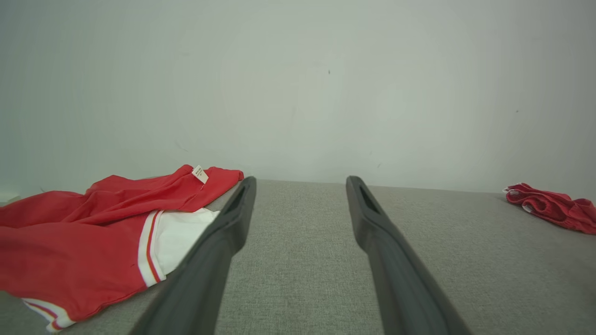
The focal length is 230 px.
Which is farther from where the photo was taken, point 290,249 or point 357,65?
point 357,65

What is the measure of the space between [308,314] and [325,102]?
0.48 meters

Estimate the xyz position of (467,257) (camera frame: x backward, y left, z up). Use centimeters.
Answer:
(-28.4, -22.4, -12.6)

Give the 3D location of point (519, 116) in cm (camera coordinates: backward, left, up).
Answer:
(-60.5, -63.2, 12.6)

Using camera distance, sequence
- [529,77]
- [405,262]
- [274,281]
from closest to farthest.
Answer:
[405,262], [274,281], [529,77]

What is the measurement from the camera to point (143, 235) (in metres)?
0.26

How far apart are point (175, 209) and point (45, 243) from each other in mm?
131

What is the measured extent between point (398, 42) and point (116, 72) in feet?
2.28

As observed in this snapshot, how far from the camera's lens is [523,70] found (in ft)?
1.87

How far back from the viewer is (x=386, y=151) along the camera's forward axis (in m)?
0.63

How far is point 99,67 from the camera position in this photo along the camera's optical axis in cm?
54.0

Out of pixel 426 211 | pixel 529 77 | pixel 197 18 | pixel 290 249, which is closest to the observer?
pixel 290 249

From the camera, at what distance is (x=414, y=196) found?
1.483 feet

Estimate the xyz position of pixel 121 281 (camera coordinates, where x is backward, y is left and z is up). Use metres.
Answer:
(-0.199, 0.157, -0.110)

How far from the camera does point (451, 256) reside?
0.28 meters

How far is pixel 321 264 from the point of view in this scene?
0.26 m

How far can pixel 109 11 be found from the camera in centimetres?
50.4

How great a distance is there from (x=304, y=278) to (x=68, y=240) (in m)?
0.24

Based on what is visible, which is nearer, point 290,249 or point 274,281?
point 274,281

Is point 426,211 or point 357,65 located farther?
point 357,65

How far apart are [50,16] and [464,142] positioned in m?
1.11

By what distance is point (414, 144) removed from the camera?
0.62 metres

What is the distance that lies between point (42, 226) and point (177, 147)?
1.313ft
